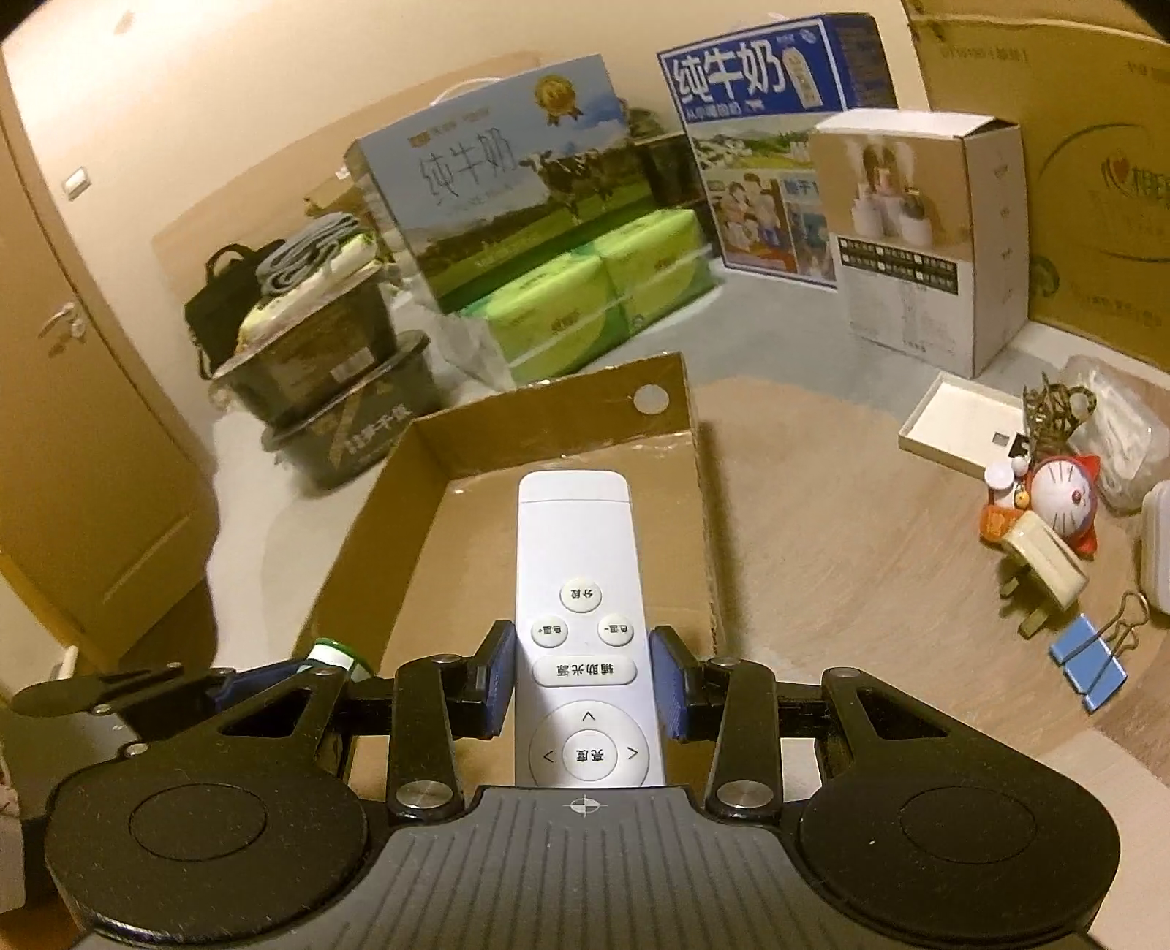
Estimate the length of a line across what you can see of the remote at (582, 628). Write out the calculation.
Real size ≈ 3.2 cm
Edge pixels: (516, 628), (646, 628)
Size in the image = 646 - 516 = 130 px
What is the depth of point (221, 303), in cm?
110.5
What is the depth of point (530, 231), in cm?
48.8
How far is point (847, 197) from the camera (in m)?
0.320
